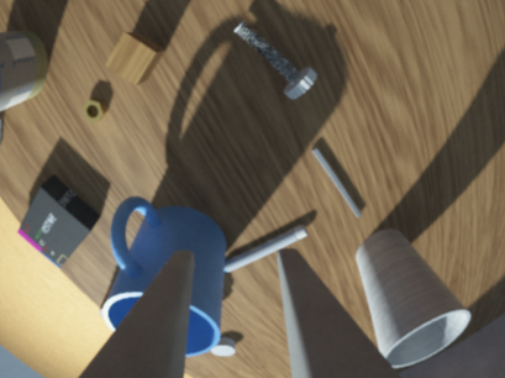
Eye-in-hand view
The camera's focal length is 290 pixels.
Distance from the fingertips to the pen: fifteen centimetres.
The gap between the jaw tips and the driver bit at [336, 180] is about fourteen centimetres.
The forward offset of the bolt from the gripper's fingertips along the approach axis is eleven centimetres.
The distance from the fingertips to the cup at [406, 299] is fifteen centimetres.
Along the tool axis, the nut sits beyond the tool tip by twelve centimetres.
